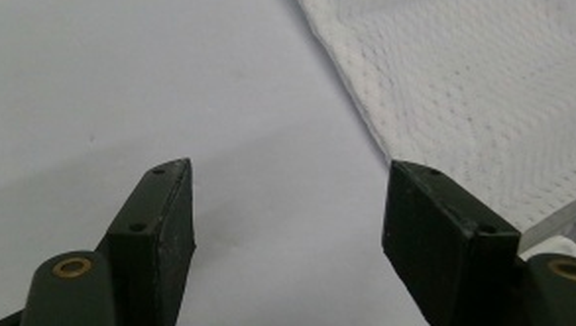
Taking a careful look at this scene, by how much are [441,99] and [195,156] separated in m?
0.105

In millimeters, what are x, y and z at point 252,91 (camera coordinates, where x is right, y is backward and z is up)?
(-13, -156, 26)

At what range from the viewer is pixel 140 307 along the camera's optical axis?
71 mm

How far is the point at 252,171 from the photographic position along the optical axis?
14.5 cm

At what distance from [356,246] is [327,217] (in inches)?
0.57

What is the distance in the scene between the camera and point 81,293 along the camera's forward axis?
0.060 m

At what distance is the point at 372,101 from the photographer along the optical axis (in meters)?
0.170

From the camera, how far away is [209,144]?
0.470 ft

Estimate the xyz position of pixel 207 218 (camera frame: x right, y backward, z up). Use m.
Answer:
(-0.026, -0.134, -0.018)

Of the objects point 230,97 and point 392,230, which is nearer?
point 392,230

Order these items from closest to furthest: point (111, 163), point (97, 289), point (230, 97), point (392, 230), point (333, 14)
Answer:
point (97, 289) < point (392, 230) < point (111, 163) < point (230, 97) < point (333, 14)

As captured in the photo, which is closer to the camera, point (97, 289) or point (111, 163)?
point (97, 289)

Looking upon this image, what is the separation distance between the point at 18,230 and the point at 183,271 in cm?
5.7

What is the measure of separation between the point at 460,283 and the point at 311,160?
0.084 metres

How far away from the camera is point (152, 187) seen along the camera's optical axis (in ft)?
0.290

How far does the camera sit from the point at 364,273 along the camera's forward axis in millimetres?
146

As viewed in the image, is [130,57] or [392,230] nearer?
[392,230]

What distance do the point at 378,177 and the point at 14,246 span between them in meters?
0.122

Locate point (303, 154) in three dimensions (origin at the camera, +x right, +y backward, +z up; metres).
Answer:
(0.005, -0.154, 0.003)

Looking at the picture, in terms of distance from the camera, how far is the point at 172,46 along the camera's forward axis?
0.498 ft

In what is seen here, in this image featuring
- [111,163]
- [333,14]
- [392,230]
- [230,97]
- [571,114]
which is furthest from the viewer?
[571,114]

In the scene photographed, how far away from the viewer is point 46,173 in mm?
122
